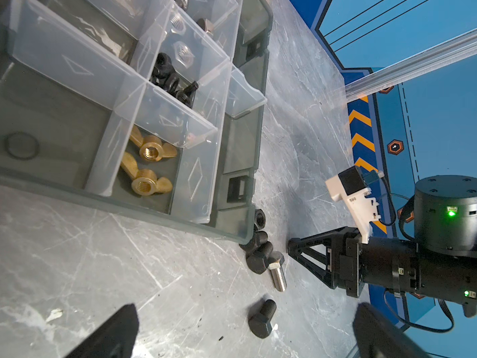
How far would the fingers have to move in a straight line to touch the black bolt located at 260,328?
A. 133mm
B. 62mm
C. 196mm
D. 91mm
C
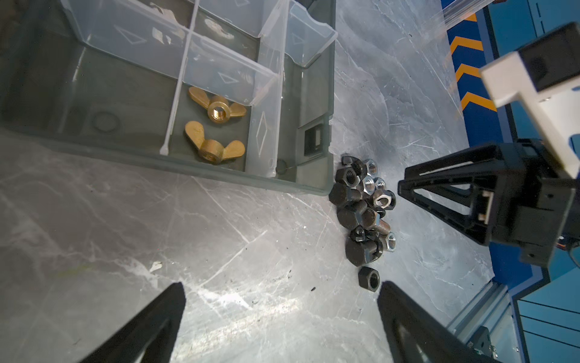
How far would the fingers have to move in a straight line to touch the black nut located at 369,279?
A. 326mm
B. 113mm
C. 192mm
C
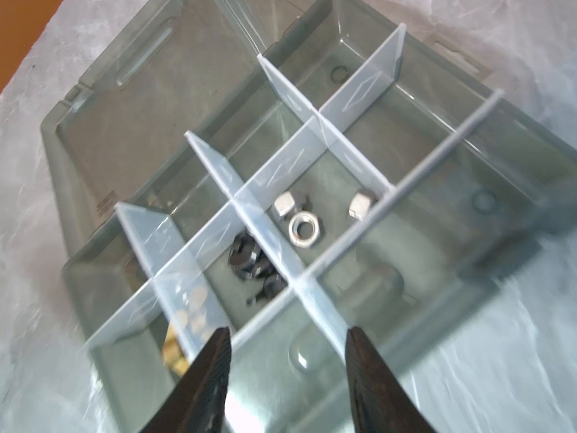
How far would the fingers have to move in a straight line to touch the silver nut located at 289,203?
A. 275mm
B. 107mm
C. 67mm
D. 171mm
B
